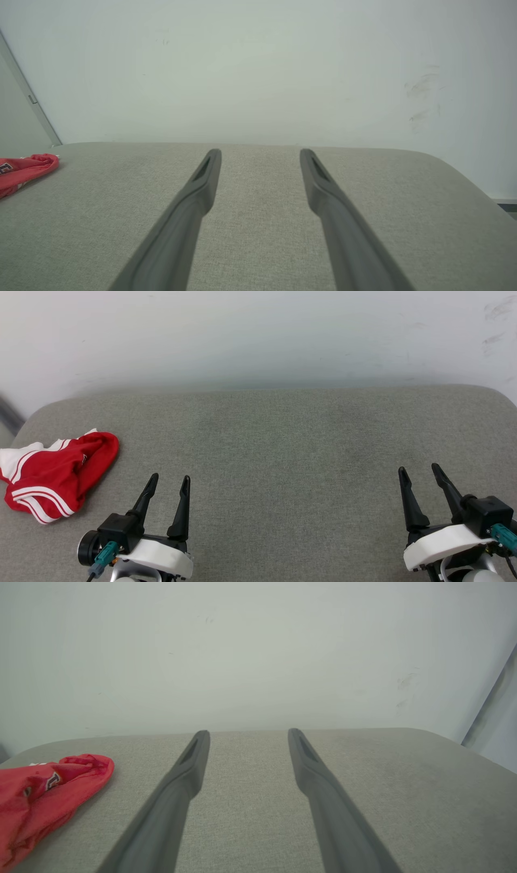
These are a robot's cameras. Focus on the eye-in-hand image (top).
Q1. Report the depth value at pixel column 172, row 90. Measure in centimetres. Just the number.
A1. 65.4

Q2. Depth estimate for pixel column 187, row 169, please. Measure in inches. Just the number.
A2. 16.1

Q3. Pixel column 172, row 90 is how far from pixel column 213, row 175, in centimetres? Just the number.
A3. 65.1

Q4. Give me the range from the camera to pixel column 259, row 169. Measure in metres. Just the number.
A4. 0.399

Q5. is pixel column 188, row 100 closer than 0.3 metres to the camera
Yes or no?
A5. No.

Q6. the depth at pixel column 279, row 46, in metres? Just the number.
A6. 0.549

